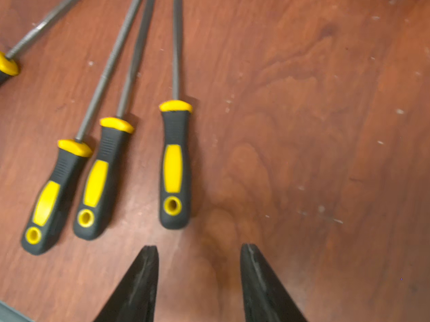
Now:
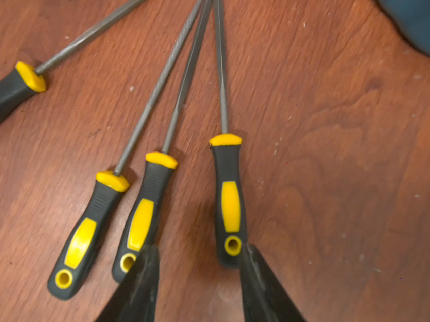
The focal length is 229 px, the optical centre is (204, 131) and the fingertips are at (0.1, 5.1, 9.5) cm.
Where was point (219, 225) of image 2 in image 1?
[161, 185]
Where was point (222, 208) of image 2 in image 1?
[164, 170]
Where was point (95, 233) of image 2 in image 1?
[59, 194]
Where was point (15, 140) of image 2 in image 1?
out of view
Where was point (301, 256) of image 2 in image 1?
[258, 210]
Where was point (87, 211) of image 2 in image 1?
[51, 175]
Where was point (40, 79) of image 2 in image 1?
[11, 63]
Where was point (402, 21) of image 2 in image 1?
out of view
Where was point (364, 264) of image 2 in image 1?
[325, 216]
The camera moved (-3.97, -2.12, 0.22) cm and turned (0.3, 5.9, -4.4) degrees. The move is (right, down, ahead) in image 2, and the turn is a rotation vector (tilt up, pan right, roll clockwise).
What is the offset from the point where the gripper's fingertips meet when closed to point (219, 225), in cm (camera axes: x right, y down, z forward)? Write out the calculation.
Same point in image 1: (161, 185)
Lens distortion: small
With the camera's turn undone = (161, 185) rotated by (-0.3, -5.9, 4.4) degrees = (132, 183)
Disparity in x = 132 − 219 = -87 px
Pixels from centre = 132 − 204 = -72 px
Depth = (focal length × move right − pixels from centre × move ahead) ÷ disparity = (229 × (-3.97) − (-72) × 0.22) ÷ (-87) = (-909.13 − (-15.84)) ÷ (-87) = -893.29 ÷ (-87) = 10.3 cm
Right of the camera ≈ 0.6 cm
Down from the camera ≈ 3.9 cm
Offset = (right, down, depth) − fingertips = (0.6, 3.9, 10.3) − (0.1, 5.1, 9.5) = (0.5, -1.2, 0.8) cm
Between the fingers? maybe
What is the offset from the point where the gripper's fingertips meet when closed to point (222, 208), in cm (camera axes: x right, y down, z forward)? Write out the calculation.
Same point in image 1: (164, 170)
Lens distortion: small
With the camera's turn undone = (164, 170) rotated by (-0.3, -5.9, 4.4) degrees = (136, 168)
Disparity in x = 136 − 222 = -86 px
Pixels from centre = 136 − 204 = -68 px
Depth = (focal length × move right − pixels from centre × move ahead) ÷ disparity = (229 × (-3.97) − (-68) × 0.22) ÷ (-86) = (-909.13 − (-14.96)) ÷ (-86) = -894.17 ÷ (-86) = 10.4 cm
Right of the camera ≈ 0.8 cm
Down from the camera ≈ 3.2 cm
Offset = (right, down, depth) − fingertips = (0.8, 3.2, 10.4) − (0.1, 5.1, 9.5) = (0.7, -1.9, 0.9) cm
Between the fingers? no
